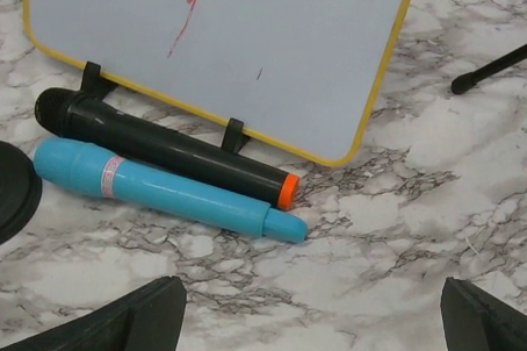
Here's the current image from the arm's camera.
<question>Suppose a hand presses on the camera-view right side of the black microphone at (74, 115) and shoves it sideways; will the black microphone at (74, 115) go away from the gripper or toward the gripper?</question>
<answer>Away from the gripper.</answer>
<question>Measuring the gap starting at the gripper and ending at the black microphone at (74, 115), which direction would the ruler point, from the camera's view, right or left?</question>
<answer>Left.</answer>
